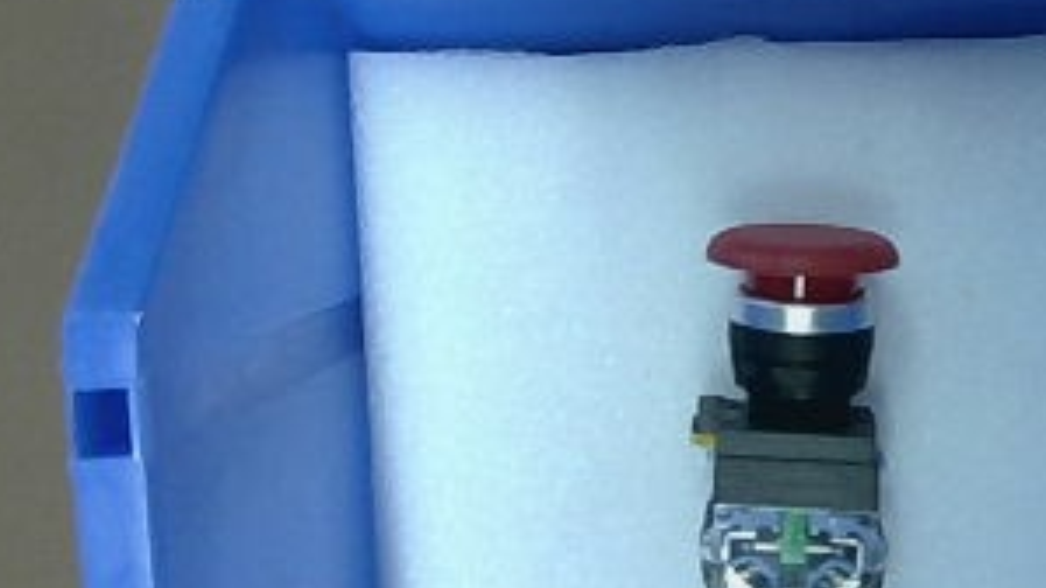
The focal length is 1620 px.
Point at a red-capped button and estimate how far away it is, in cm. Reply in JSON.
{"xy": [792, 260], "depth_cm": 30.9}
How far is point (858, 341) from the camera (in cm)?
31.5
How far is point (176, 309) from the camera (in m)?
0.26
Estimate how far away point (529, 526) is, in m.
0.35
